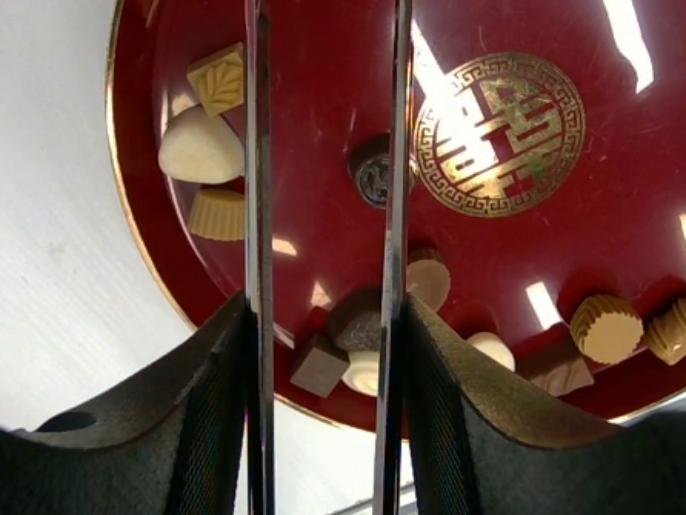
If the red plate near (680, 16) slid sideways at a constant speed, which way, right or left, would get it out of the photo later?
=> left
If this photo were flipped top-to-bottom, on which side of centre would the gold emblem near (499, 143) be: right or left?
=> right
